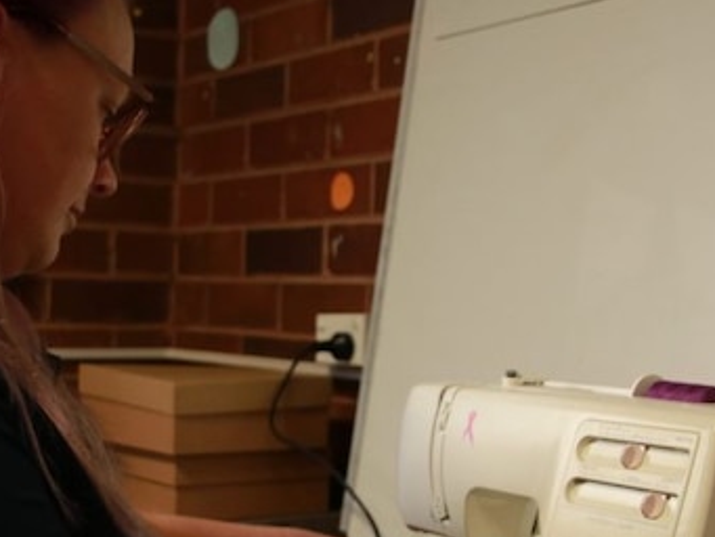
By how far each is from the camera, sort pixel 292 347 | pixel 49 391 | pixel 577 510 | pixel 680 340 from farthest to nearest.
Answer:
pixel 292 347 > pixel 680 340 > pixel 577 510 > pixel 49 391

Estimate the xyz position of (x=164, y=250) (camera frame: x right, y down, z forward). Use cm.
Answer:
(-42, -4, 270)

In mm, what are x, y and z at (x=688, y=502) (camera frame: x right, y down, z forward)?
(252, 178, 952)

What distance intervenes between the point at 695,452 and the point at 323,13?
146cm

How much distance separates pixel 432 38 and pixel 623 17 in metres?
0.39

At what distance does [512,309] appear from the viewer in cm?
174

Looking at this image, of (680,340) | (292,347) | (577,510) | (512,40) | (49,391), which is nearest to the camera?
(49,391)

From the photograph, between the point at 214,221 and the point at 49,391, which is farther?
the point at 214,221

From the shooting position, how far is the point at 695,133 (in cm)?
153

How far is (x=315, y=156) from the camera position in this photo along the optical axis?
88.9 inches

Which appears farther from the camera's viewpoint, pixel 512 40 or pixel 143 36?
pixel 143 36

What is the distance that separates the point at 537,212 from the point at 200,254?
3.47 feet

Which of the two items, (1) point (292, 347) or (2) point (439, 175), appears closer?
(2) point (439, 175)

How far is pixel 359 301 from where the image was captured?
6.98ft

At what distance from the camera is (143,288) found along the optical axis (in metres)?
2.67

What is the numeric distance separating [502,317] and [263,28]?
95cm

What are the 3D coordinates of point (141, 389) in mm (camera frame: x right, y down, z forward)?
(-354, 198, 2017)

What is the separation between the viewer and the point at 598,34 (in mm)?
1671

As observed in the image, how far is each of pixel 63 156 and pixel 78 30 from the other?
10cm

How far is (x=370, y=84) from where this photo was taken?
2140 millimetres

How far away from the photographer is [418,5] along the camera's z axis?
200 cm

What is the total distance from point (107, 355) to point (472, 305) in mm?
1062

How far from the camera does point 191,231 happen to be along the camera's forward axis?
8.68 feet
